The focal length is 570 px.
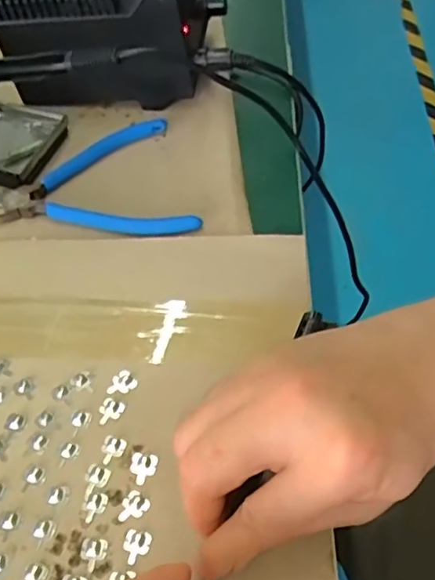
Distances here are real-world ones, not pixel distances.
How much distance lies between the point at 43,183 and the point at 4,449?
0.200 metres

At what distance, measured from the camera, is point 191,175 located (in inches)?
16.96

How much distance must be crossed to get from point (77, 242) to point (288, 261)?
140 millimetres

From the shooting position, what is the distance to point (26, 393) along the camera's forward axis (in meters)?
0.324

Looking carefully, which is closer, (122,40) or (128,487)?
(128,487)

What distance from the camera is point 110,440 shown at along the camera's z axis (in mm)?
304

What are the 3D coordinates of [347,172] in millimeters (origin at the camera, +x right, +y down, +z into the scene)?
(438, -384, 1991)

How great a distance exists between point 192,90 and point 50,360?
24.9cm

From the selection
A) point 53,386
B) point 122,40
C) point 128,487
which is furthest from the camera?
point 122,40

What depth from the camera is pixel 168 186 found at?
0.425 meters

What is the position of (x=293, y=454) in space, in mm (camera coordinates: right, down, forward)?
(29, 64, 215)

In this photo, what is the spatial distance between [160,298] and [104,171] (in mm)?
123

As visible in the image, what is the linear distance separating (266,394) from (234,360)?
11.3cm

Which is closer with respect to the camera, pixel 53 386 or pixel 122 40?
pixel 53 386

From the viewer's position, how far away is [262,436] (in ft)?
0.708

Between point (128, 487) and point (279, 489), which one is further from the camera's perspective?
point (128, 487)

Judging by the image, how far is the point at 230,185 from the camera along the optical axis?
421 millimetres

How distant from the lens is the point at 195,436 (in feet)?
0.766

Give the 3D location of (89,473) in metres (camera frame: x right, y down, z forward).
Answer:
(-0.067, 0.096, 0.292)

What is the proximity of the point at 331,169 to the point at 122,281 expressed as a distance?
1.731 m

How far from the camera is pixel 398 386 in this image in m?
0.228

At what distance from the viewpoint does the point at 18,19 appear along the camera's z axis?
0.442 m

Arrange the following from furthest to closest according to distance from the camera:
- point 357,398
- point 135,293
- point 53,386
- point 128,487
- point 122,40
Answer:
point 122,40, point 135,293, point 53,386, point 128,487, point 357,398
